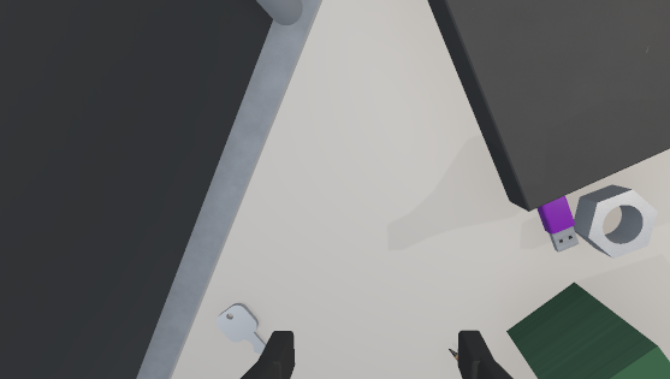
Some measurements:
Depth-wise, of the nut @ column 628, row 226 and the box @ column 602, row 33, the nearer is the box.
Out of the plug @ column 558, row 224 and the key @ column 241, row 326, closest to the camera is the plug.
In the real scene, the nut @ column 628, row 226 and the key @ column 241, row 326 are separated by 22.2 centimetres, point to point.
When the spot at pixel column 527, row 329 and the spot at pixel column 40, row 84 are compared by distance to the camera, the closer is the spot at pixel column 527, row 329.
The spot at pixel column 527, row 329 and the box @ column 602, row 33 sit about 15.4 centimetres from each other.
